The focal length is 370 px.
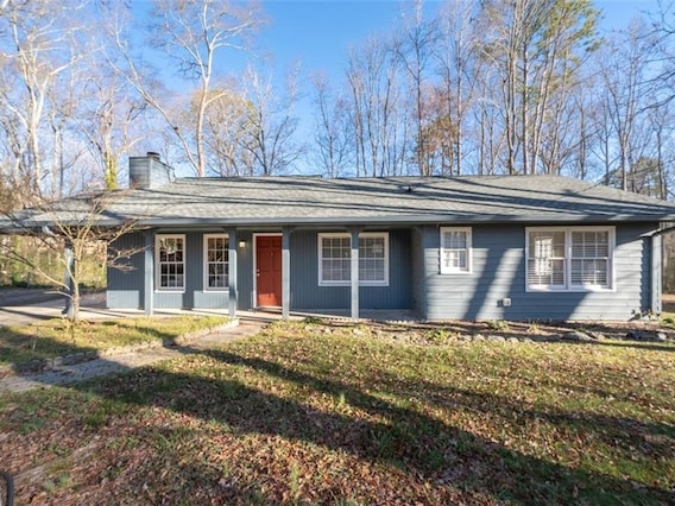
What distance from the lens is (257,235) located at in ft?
35.7

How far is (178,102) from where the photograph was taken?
73.4 feet

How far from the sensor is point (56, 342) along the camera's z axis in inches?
244

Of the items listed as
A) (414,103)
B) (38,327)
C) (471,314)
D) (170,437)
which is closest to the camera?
(170,437)

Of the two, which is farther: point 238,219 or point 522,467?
point 238,219

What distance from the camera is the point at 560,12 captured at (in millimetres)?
16393

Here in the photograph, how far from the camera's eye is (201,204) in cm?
1016

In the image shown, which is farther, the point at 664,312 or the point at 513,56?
the point at 513,56

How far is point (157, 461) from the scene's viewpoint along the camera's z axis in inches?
117

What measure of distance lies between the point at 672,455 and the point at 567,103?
22162 mm

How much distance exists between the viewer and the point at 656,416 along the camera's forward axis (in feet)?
12.7

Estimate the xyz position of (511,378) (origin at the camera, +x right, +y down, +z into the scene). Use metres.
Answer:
(2.26, 1.64, 4.92)

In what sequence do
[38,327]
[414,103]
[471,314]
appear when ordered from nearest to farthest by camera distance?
[38,327], [471,314], [414,103]

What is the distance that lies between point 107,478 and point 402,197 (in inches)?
366

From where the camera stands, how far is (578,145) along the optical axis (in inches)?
853

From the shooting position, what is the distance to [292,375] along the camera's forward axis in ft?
16.2

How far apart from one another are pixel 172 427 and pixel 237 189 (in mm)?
9420

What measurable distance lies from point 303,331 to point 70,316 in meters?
5.62

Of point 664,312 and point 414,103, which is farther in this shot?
point 414,103

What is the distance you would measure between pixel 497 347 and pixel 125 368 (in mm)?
6012

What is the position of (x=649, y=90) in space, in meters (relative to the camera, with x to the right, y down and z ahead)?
(5.60, -2.92, 6.88)

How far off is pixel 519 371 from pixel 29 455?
558 centimetres

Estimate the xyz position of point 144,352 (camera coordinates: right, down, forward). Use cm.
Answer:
(-328, 168, 618)
